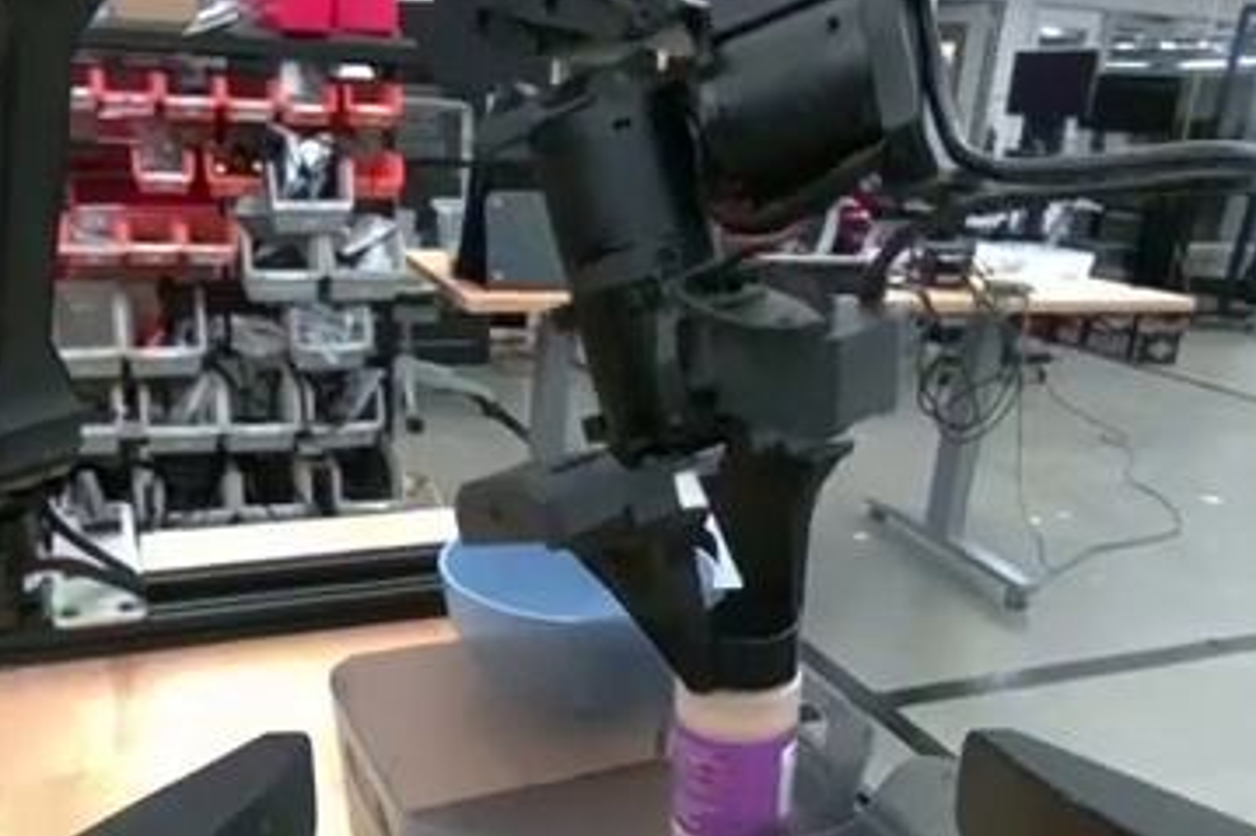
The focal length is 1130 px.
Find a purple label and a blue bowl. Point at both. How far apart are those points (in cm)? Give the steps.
Purple label: at (732, 771), depth ~ 41.9 cm
Blue bowl: at (554, 638), depth ~ 53.7 cm
Difference across the image ~ 7.6 cm
Depth difference = 53.7 - 41.9 = 11.8 cm
Distance = sqrt(difference across the image**2 + depth difference**2) = sqrt(7.6**2 + 11.8**2) = 14.0 cm
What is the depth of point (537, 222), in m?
2.23
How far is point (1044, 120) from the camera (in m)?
5.03
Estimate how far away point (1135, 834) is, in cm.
8.0
